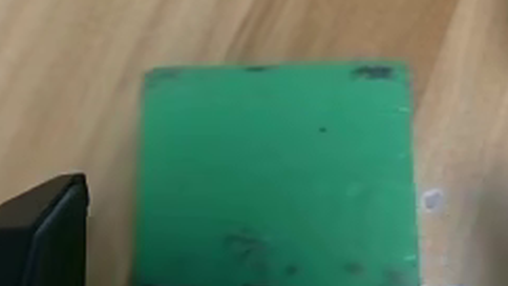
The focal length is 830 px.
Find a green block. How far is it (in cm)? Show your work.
Location: (273, 181)
Endpoints: (137, 205), (414, 205)
Size in the image = 414 − 137 = 277 px
Actual size ≈ 4.0 cm
Distance = focal length × actual size ÷ size in the image = 830 × 4.0 ÷ 277 = 12.0 cm
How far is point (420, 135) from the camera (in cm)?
16.0
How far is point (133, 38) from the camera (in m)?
0.18
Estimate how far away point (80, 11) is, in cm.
18.0
